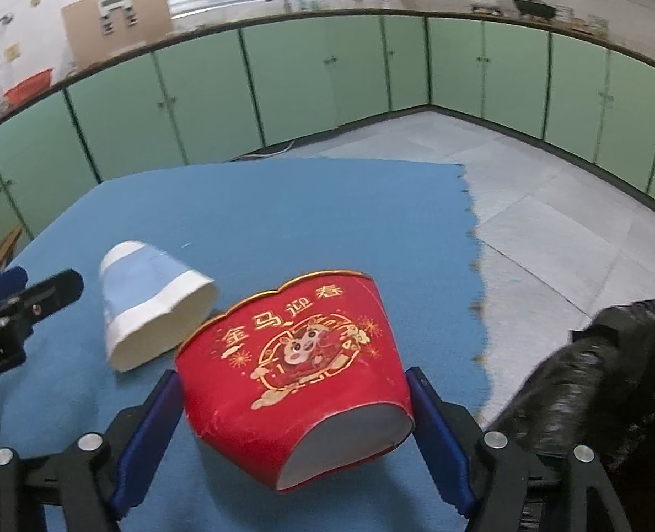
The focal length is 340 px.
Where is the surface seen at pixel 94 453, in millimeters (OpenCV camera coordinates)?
(-53, 44, 56)

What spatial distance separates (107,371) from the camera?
18.9 cm

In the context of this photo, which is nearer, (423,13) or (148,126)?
(148,126)

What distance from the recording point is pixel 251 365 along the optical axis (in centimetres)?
10.8

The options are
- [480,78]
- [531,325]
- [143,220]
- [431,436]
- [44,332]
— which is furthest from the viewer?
[480,78]

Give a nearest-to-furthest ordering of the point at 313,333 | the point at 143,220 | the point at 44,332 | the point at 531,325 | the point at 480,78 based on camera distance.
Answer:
the point at 313,333, the point at 44,332, the point at 143,220, the point at 531,325, the point at 480,78

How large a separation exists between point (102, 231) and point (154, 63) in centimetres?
134.5

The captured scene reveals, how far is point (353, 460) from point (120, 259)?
0.200 m

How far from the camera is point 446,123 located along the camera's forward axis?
2058 millimetres

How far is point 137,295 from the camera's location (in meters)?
0.192

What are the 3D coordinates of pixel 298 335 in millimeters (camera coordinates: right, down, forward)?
(-10, 24, 116)

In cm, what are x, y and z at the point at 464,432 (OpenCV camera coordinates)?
(3.7, 4.3, 7.7)

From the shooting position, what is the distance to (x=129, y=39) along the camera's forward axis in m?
1.210

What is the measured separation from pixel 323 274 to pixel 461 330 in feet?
0.316

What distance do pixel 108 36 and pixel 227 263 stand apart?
1758 millimetres

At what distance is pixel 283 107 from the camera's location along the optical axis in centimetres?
170.6

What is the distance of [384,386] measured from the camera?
0.308 ft

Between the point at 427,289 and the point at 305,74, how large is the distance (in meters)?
1.810

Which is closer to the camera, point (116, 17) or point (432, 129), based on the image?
point (116, 17)

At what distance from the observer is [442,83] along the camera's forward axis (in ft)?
6.901

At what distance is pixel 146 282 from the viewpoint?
0.654 ft
